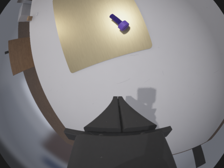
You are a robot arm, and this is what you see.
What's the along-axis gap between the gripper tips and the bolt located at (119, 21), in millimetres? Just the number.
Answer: 70
